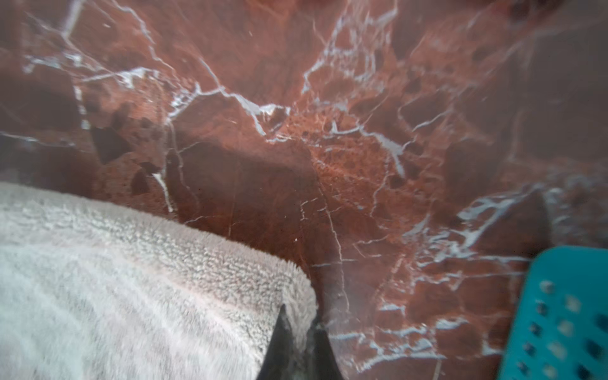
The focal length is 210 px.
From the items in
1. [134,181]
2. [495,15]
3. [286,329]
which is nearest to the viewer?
[286,329]

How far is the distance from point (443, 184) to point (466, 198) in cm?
1.5

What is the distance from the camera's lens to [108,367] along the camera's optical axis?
5.57 inches

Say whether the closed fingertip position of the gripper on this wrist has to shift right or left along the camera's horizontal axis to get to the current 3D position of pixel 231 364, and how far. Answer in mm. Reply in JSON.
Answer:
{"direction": "left", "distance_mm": 38}

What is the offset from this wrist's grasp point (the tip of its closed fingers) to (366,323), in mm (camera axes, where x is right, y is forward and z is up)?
(47, 45, -30)

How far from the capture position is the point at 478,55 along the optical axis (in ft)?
0.386

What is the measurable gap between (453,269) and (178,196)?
0.181 meters

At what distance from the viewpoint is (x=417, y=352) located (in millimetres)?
137

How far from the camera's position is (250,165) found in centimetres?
13.8

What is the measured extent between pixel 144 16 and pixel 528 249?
26.9cm

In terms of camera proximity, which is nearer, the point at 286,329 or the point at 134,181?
the point at 286,329

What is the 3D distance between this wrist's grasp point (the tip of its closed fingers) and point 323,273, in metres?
0.049

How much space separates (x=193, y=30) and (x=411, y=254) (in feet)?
0.618

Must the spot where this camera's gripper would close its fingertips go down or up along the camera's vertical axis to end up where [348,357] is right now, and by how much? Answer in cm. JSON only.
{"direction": "down", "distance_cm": 5.4}

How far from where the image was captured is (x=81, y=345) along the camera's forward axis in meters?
0.143

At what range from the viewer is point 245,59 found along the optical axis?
0.132 meters

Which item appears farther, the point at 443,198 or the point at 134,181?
the point at 134,181

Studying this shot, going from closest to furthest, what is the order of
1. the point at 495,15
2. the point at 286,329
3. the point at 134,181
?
the point at 286,329
the point at 495,15
the point at 134,181

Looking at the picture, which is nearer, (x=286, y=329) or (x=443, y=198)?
(x=286, y=329)

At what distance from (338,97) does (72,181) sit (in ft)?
0.634

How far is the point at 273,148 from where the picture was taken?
0.135m

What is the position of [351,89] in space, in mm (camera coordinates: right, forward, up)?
(33, 127, 56)

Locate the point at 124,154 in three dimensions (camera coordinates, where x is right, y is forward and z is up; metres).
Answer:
(-0.118, 0.147, 0.024)

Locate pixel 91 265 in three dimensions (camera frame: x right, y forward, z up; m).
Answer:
(-0.128, 0.133, -0.043)

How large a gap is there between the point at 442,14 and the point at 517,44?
4.2cm

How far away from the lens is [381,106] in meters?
0.126

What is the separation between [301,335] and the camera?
0.074 m
